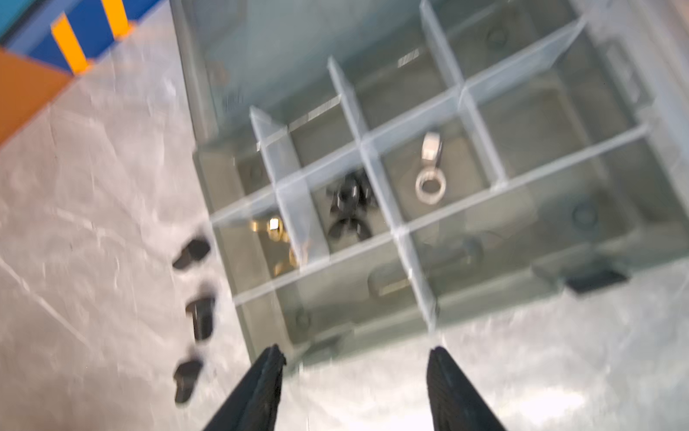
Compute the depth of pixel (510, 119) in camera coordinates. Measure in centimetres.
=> 21.6cm.
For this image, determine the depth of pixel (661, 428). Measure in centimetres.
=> 19.4cm.
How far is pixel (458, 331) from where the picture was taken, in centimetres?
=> 23.6cm.
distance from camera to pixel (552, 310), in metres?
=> 0.213m.
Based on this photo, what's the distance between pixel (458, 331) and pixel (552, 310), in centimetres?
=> 6.9cm.
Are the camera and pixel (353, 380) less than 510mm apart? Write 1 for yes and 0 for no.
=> 1
